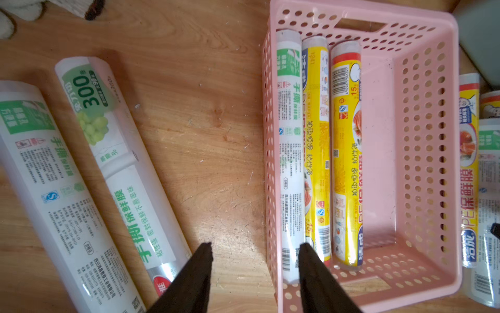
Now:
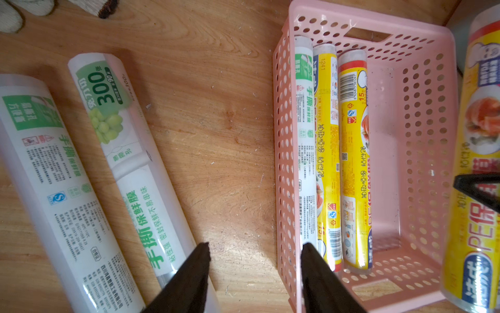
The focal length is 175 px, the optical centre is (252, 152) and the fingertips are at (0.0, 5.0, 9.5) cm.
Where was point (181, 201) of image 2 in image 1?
[171, 198]
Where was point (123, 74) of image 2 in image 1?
[109, 77]
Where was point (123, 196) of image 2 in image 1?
[111, 194]
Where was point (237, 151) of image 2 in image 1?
[226, 149]
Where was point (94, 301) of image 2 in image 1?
[88, 290]
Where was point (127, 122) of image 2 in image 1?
[112, 124]
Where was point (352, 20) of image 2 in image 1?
[345, 10]
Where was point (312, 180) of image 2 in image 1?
[300, 178]
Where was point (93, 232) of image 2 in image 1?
[85, 227]
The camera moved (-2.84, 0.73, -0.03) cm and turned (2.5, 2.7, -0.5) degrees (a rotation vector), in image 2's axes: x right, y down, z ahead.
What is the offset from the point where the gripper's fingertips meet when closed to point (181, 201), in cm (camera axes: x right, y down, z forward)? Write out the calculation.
In image 1: (171, 198)
Lens distortion: small
With the camera's turn undone = (171, 198) rotated by (-2.5, -2.7, 0.5) degrees = (159, 207)
Shift in x = 159 - 181 = -22 px
Pixels from centre = 159 - 252 = -93 px
Depth = (focal length × move right - pixels from centre × move ahead) / shift = (175 × (-2.84) - (-93) × (-0.03)) / (-22) = (-497 - 2.79) / (-22) = -499.79 / (-22) = 22.7 cm
Right of the camera ≈ -9.1 cm
Down from the camera ≈ 6.0 cm
From the fingertips = (right, down, depth) - fingertips = (-9.1, 6.0, 22.7) - (0.0, 5.0, 9.5) = (-9.1, 1.0, 13.2) cm
Between the fingers? no
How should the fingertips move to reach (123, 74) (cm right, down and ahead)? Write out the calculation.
In image 1: (109, 77)
Lens distortion: small
With the camera's turn undone = (109, 77) rotated by (-2.5, -2.7, 0.5) degrees = (98, 82)
Shift in x = 98 - 123 = -25 px
Pixels from centre = 98 - 252 = -154 px
Depth = (focal length × move right - pixels from centre × move ahead) / shift = (175 × (-2.84) - (-154) × (-0.03)) / (-25) = (-497 - 4.62) / (-25) = -501.62 / (-25) = 20.1 cm
Right of the camera ≈ -14.8 cm
Down from the camera ≈ -8.3 cm
From the fingertips = (right, down, depth) - fingertips = (-14.8, -8.3, 20.1) - (0.0, 5.0, 9.5) = (-14.8, -13.3, 10.6) cm
Between the fingers? no
